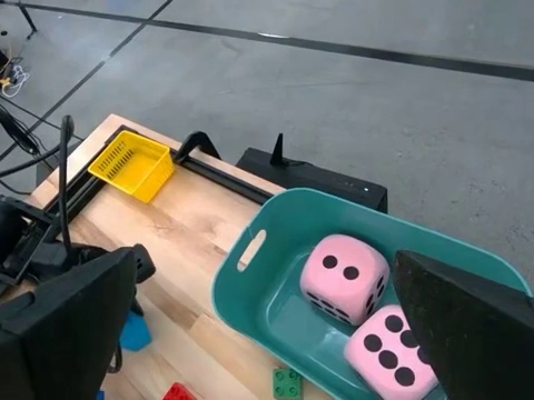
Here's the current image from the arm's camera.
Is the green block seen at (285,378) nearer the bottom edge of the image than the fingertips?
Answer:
yes
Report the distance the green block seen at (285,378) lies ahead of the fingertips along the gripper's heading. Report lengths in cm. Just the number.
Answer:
23.3
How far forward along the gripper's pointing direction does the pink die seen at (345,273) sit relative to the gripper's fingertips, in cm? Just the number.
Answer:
25.7
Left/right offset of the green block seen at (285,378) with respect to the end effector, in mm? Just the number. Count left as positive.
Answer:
-52
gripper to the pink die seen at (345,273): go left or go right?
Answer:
right
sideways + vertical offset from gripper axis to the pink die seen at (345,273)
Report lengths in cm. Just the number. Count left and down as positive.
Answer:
[-11.6, 16.4]
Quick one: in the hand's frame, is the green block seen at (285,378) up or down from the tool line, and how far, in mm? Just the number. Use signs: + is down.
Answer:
294
